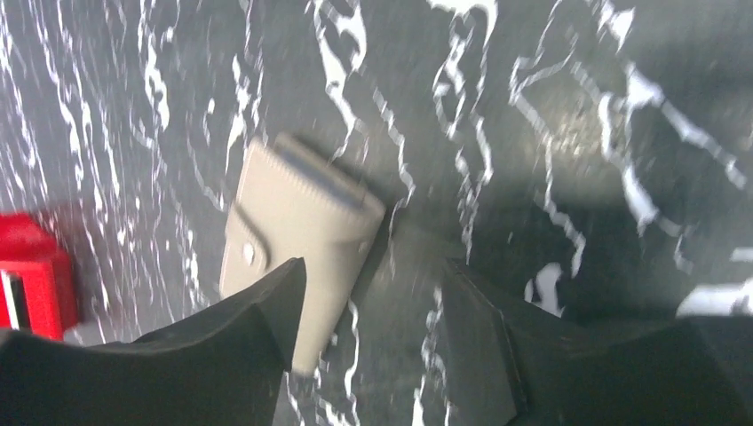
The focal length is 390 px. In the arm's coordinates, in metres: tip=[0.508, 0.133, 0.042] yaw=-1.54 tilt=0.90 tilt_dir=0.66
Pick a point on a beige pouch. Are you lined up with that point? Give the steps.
Beige pouch: at (306, 215)
Going straight down, the gripper lands at: (405, 251)
Error right in the picture ≈ -0.039 m
Error up in the picture ≈ 0.015 m
Picture right, in the arm's axes = (cos(yaw), sin(yaw)) = (cos(-1.54), sin(-1.54)) = (0.031, -1.000)
Picture up, in the arm's axes = (-sin(yaw), cos(yaw)) = (1.000, 0.031)
Move = error right × picture right + error up × picture up = -0.039 × (0.031, -1.000) + 0.015 × (1.000, 0.031) = (0.014, 0.039) m
Goal = tip + move = (0.508, 0.133) + (0.014, 0.039) = (0.522, 0.172) m
Length of the move = √(0.014² + 0.039²) = 0.041 m
Lined up (within 0.02 m)? 0.041 ≥ 0.02, so no
